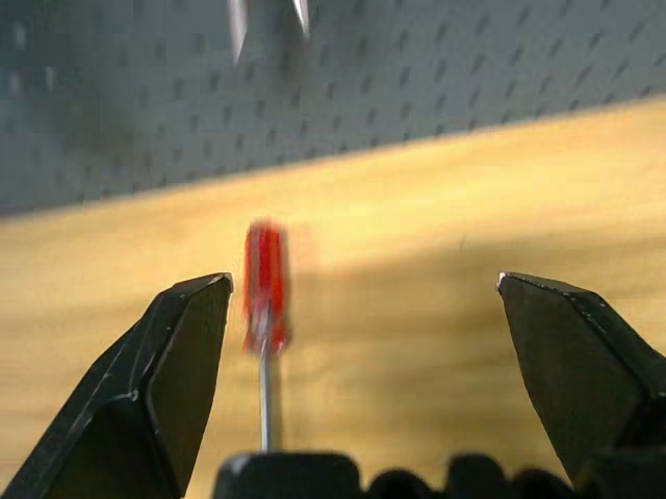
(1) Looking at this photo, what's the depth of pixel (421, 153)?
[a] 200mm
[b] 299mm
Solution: b
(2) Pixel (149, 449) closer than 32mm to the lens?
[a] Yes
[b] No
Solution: b
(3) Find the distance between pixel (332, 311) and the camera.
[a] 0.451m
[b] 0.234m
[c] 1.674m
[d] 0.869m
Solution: b
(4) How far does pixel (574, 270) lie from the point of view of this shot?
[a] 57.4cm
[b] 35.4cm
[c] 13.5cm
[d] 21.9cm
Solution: d
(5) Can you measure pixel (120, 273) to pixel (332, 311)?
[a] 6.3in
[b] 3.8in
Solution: a
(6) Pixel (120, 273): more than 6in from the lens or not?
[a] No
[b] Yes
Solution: b
